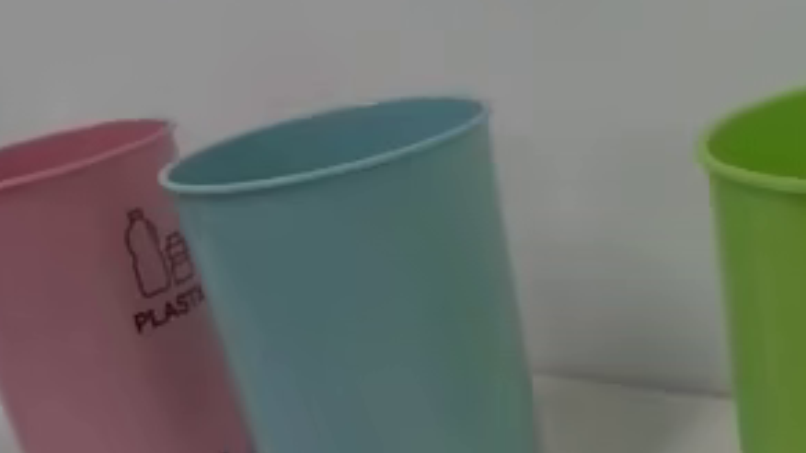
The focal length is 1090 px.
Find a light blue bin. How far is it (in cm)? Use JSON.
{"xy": [379, 354], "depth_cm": 47.5}
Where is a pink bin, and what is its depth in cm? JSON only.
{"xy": [89, 332], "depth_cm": 61.6}
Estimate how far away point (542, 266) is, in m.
0.685
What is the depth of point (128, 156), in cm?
60.2
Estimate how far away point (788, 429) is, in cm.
34.8
